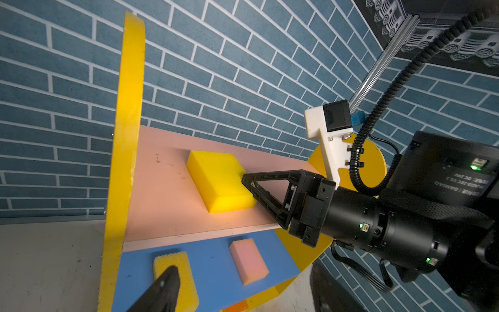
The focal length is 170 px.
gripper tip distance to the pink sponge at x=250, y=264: 399 millimetres
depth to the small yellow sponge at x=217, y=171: 219 millimetres
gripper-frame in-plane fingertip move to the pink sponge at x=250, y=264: 23 millimetres right; 318 millimetres down
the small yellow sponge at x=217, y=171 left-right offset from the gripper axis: 30 millimetres left
